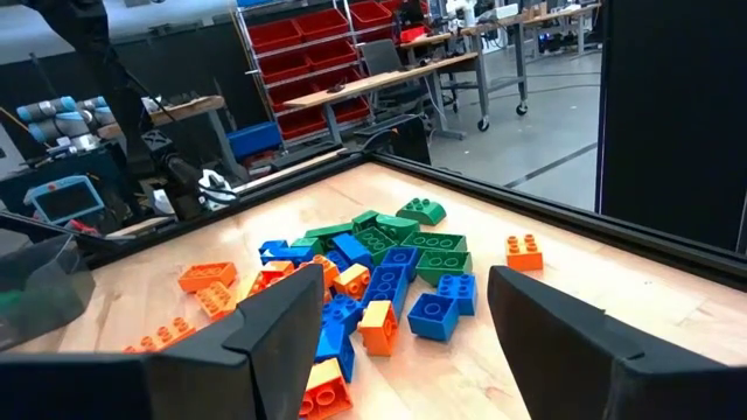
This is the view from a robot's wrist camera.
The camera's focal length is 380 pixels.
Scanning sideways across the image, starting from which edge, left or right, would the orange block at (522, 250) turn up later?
Left
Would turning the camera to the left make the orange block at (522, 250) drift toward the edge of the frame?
Yes
